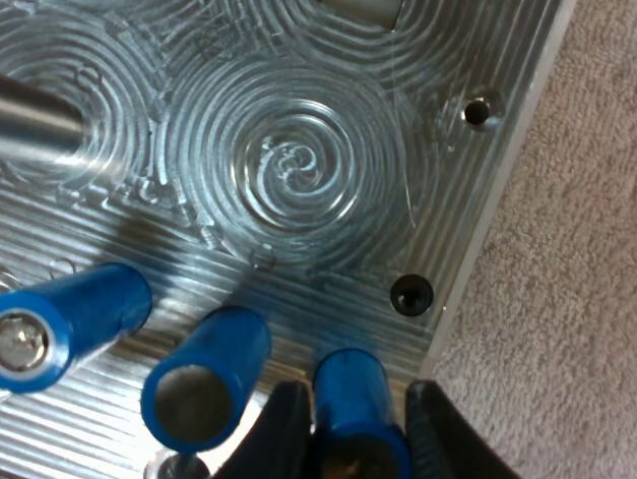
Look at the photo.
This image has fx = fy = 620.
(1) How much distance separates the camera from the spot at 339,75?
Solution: 144mm
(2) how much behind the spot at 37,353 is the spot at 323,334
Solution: 44mm
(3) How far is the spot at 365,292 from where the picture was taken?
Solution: 149mm
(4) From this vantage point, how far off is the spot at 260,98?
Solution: 145mm
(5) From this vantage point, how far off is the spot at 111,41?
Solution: 145mm
